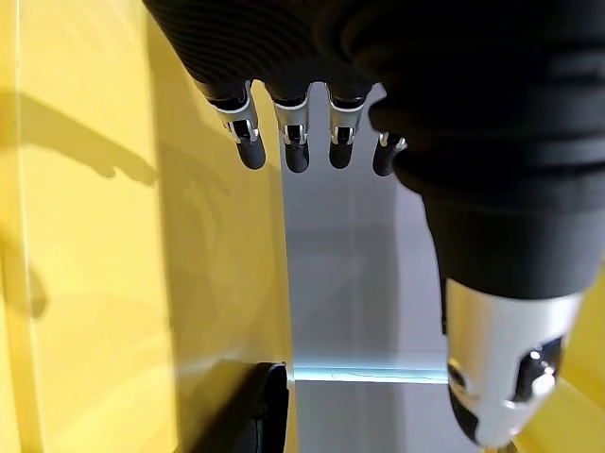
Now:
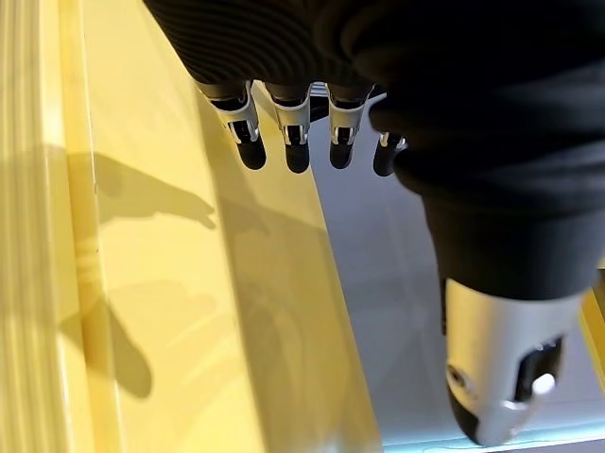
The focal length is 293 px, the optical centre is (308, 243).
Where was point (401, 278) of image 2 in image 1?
[345, 230]
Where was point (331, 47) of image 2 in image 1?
on the gripper
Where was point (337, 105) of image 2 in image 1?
on the gripper
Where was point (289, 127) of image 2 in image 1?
on the gripper
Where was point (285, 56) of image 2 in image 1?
on the gripper
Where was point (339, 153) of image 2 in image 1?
on the gripper
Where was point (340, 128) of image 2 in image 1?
on the gripper
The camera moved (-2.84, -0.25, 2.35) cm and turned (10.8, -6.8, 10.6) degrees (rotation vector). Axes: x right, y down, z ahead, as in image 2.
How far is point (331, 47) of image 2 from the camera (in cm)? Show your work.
Match in image 1: it moves with the camera, so can't triangulate
Estimated depth ≈ 6.3 cm
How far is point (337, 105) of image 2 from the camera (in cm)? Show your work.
Match in image 1: it moves with the camera, so can't triangulate
Estimated depth ≈ 14.3 cm
